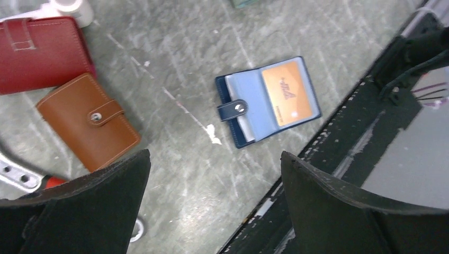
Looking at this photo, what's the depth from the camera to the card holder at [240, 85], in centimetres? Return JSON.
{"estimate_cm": 31.0}

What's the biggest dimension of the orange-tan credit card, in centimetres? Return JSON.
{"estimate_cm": 8.6}

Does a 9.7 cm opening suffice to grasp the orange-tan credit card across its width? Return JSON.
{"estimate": true}

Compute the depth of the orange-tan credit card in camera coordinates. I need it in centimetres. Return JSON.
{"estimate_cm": 33.7}

